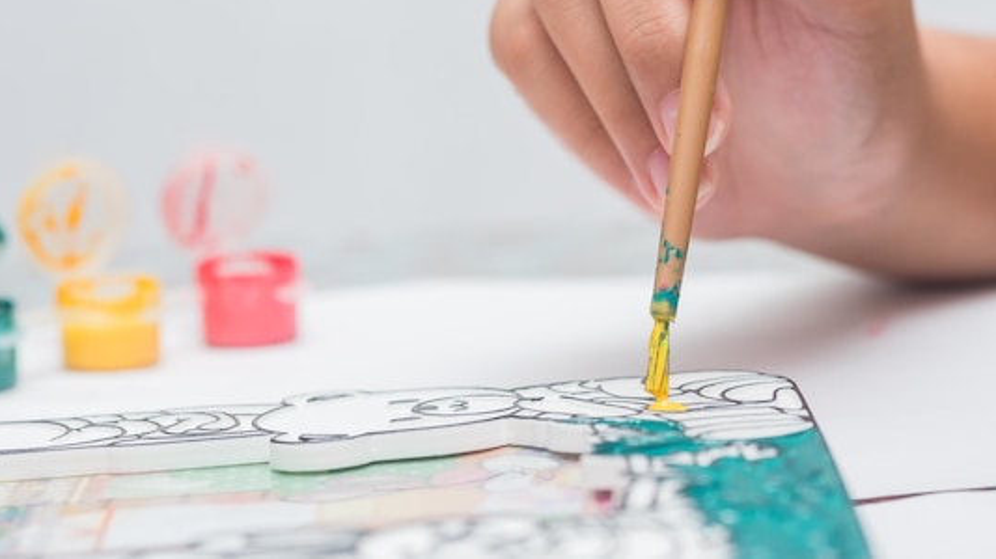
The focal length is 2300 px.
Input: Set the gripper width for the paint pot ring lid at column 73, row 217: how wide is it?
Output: 2.6 cm.
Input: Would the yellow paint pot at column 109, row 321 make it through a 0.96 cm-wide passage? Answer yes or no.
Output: No.
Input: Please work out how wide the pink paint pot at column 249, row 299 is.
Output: 2.2 cm.
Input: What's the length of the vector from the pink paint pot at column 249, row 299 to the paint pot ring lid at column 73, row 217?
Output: 6.0 cm.
